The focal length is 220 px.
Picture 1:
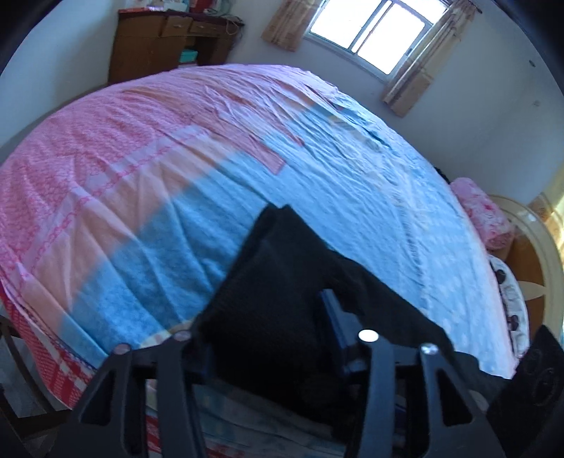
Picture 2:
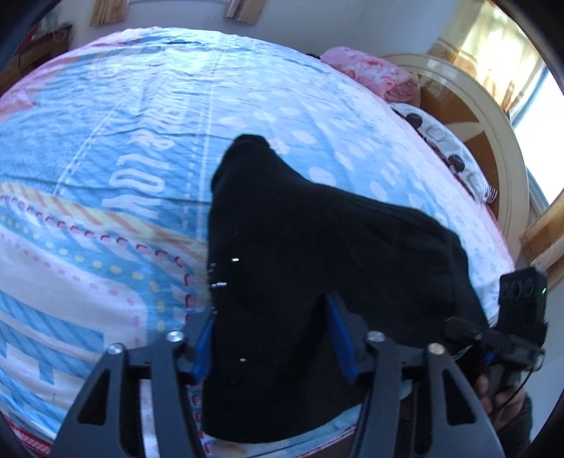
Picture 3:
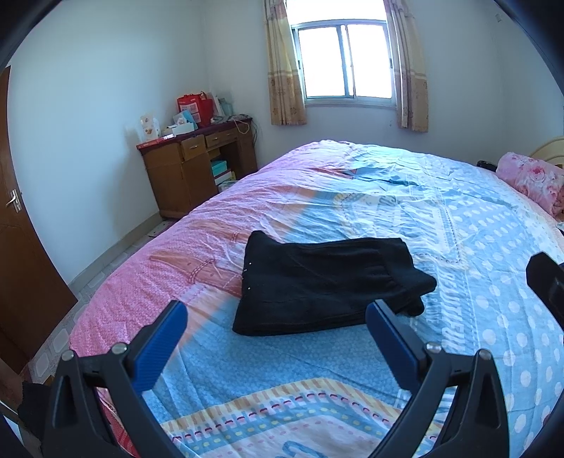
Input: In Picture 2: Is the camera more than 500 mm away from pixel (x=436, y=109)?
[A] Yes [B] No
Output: [A] Yes
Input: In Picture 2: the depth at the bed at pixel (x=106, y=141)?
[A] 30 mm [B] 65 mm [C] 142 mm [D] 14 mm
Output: [C] 142 mm
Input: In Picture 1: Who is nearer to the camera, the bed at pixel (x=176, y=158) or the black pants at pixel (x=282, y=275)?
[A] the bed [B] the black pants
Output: [B] the black pants
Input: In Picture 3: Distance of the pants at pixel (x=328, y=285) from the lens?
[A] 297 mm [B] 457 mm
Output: [A] 297 mm
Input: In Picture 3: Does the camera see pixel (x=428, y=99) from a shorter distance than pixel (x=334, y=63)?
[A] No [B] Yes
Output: [B] Yes
